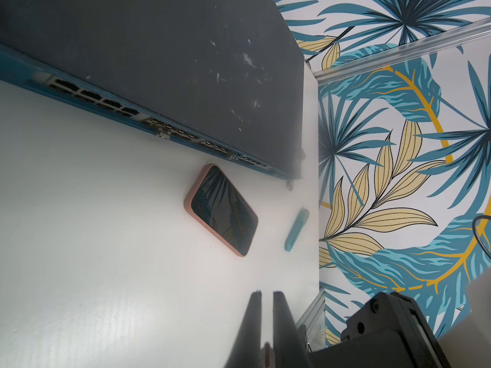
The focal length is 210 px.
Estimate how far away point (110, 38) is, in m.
0.153
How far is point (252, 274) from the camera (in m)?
0.372
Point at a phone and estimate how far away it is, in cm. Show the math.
Pixel: (222, 209)
Opposite edges: (208, 230), (240, 193)
Size in the image = sqrt((240 - 208)^2 + (230 - 193)^2) = 49 px
Actual size ≈ 7.6 cm
Depth = focal length * actual size / size in the image = 210 * 7.6 / 49 = 32.6 cm
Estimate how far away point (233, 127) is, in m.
0.273
